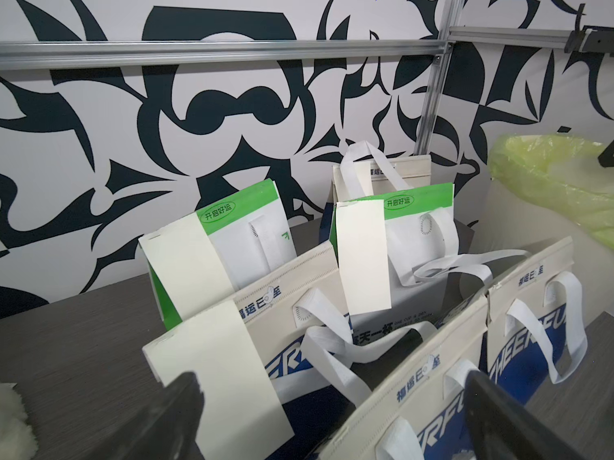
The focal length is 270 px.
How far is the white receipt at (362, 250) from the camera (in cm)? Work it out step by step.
Real size ≈ 13.6 cm
Edge pixels: (358, 201), (367, 311)
Apparent size = √((367 - 358)² + (311 - 201)²) = 110 px
Depth = focal length · real size / apparent size = 270 · 13.6 / 110 = 33.4 cm
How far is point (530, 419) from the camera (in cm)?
7.1
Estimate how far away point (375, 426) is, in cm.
18.0
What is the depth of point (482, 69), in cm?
73.0
